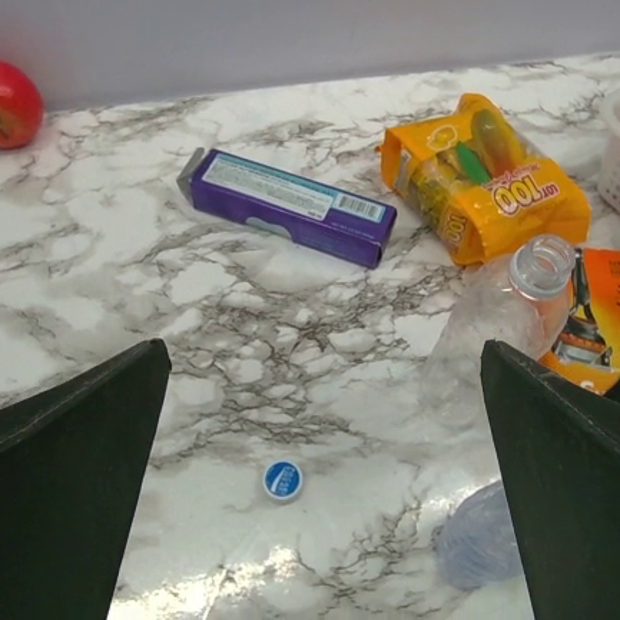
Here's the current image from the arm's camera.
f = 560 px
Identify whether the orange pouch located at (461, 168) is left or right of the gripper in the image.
Right

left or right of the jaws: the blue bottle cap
Left

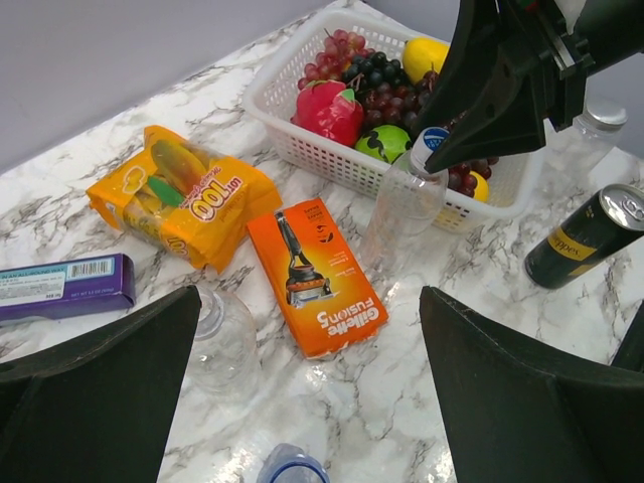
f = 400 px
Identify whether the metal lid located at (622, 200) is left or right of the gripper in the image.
Right

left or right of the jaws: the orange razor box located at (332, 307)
Right

